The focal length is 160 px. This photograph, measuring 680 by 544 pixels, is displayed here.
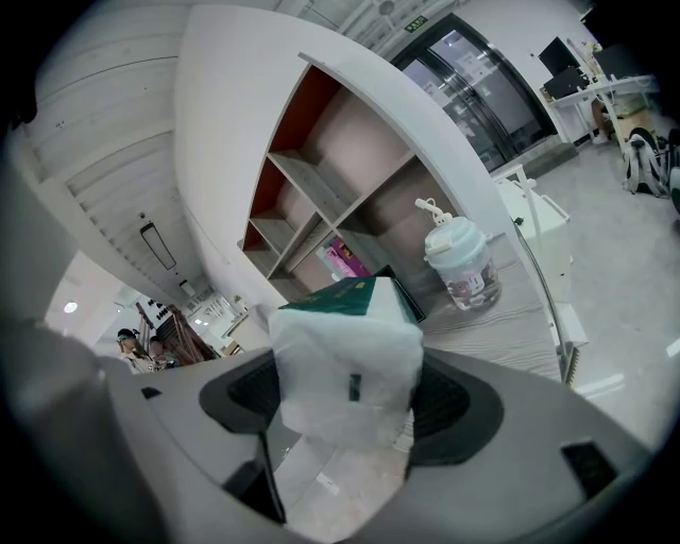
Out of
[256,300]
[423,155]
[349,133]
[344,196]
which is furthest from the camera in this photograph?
[256,300]

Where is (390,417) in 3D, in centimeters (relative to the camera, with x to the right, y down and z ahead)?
(2.1, 6.7, 5.7)

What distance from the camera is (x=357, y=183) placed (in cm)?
42.4

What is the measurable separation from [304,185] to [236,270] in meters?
1.572

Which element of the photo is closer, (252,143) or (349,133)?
(349,133)

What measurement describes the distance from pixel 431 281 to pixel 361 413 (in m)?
0.394

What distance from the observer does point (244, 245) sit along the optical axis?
2.527ft

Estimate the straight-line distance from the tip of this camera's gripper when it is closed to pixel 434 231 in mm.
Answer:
239

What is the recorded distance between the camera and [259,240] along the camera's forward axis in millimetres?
867

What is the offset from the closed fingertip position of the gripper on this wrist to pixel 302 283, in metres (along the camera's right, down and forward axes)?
(-0.242, 0.017, 0.816)

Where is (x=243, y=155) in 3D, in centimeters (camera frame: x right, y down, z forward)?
(-45.0, -51.5, 55.7)

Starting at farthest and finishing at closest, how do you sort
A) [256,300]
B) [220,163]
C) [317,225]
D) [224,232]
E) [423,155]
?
[256,300]
[224,232]
[220,163]
[317,225]
[423,155]

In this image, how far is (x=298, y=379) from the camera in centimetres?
5.9

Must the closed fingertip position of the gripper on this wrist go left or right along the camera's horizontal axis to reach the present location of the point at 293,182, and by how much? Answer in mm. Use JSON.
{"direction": "left", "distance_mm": 122}

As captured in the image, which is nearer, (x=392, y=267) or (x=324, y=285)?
(x=392, y=267)

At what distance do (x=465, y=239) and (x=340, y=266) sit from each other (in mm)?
274

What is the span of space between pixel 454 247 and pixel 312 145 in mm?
474

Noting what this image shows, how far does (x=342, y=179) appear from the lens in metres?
0.436

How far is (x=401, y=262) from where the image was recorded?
50.5 centimetres

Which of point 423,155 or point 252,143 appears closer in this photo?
point 423,155

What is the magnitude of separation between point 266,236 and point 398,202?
1.631ft

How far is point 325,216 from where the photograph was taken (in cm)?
38.9

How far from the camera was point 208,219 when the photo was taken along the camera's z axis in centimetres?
119.6

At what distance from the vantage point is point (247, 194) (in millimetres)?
708

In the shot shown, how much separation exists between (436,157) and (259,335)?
1.855m

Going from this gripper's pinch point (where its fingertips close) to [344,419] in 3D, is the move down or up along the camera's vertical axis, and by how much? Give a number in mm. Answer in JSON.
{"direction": "down", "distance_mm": 20}

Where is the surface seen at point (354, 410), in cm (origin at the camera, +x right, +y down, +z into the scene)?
(0.4, 6.4, 6.0)
